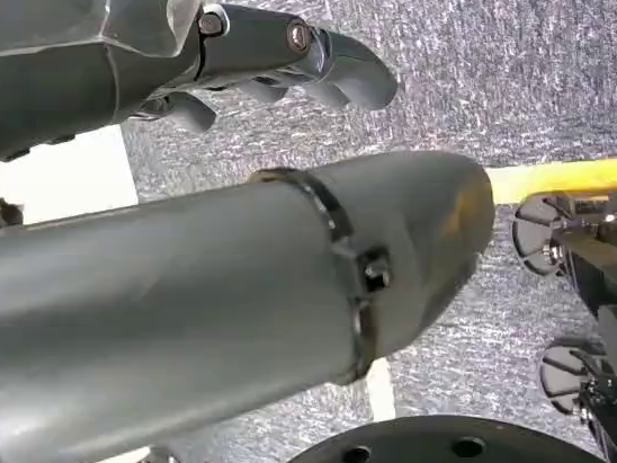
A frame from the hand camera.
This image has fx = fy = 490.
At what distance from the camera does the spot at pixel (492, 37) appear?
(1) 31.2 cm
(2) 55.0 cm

(2)

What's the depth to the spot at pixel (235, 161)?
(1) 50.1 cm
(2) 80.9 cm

(2)

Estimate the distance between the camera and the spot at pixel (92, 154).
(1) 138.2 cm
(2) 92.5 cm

(2)

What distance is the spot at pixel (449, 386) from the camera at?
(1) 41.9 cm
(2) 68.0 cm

(2)

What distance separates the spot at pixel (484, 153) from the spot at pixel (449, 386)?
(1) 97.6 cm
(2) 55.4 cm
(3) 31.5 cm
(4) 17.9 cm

(3)

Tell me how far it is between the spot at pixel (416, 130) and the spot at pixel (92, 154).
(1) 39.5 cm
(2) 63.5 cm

(2)

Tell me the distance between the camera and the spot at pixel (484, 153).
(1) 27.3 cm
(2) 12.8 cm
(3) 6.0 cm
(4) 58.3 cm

(4)

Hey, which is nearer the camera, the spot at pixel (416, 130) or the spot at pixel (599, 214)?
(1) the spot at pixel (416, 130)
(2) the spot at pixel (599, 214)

(2)

